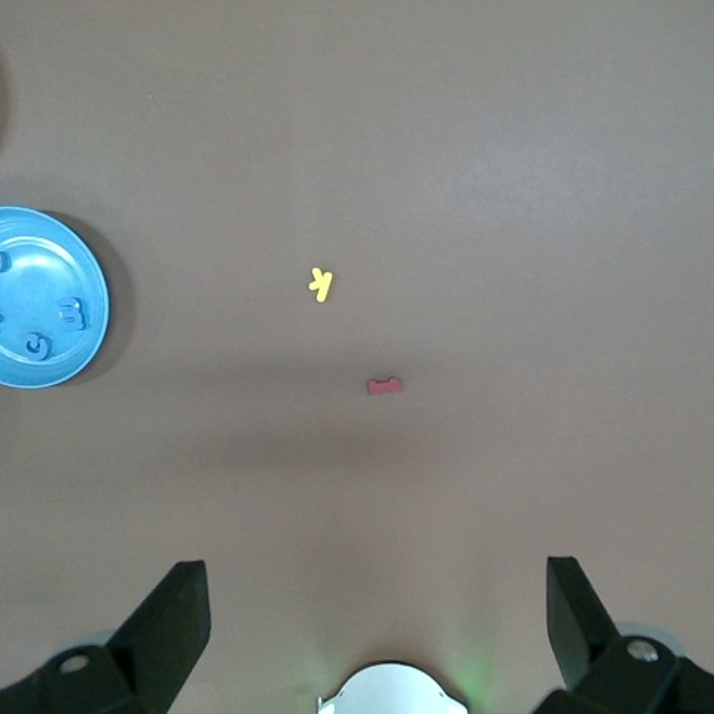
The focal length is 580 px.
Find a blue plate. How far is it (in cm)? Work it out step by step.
Position in the image: (20, 283)
Edges: (22, 208), (22, 387)
Span in pixels = 387 - 208 = 179 px
Physical span ~ 19.7 cm
Distance = focal length * physical span / span in pixels = 580 * 19.7 / 179 = 63.8 cm
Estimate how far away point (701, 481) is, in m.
0.662
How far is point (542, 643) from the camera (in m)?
0.707
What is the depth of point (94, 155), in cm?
61.7
